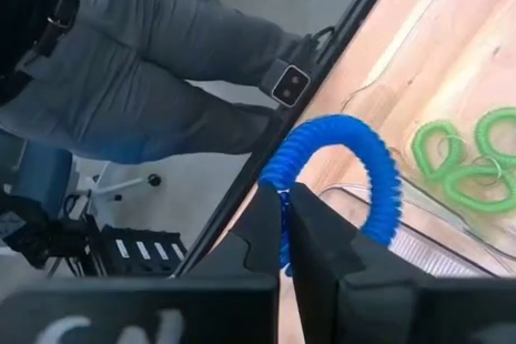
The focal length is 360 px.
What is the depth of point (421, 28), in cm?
37.3
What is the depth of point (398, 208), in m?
0.12
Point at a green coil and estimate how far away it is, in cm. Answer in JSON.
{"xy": [509, 114], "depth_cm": 30.0}
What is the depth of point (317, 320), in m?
0.07
